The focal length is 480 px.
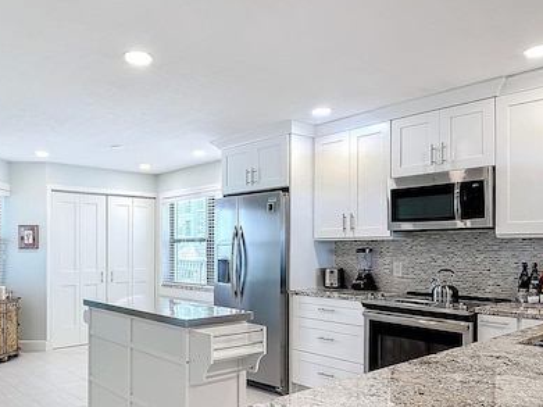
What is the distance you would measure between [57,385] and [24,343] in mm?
1765

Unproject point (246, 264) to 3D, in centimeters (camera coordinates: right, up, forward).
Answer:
(-25, -60, 462)

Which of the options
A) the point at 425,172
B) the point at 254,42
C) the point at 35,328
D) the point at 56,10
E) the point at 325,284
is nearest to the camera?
the point at 56,10

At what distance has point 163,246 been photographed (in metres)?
7.17

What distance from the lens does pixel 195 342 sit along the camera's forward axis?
7.91 ft

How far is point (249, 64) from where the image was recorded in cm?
305

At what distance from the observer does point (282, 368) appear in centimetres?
427

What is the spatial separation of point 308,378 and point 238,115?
237 cm

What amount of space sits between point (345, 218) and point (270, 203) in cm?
69

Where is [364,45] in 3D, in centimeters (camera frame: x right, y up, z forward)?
(50, 86, 283)

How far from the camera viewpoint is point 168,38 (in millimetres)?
2641

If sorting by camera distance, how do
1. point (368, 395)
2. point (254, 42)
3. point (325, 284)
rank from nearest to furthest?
1. point (368, 395)
2. point (254, 42)
3. point (325, 284)

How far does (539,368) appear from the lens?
1.59m

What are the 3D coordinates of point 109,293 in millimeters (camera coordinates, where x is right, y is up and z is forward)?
(-2318, -1286, 6556)

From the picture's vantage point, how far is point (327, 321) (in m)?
4.06

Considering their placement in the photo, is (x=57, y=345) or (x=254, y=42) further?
(x=57, y=345)

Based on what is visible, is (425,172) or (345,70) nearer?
(345,70)

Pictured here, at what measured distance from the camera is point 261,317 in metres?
4.43

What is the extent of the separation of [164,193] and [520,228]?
498cm

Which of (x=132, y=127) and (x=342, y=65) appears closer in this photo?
(x=342, y=65)

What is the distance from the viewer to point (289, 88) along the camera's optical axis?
3525mm

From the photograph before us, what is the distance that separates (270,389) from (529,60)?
3.25m

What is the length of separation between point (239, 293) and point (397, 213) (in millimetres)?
1683
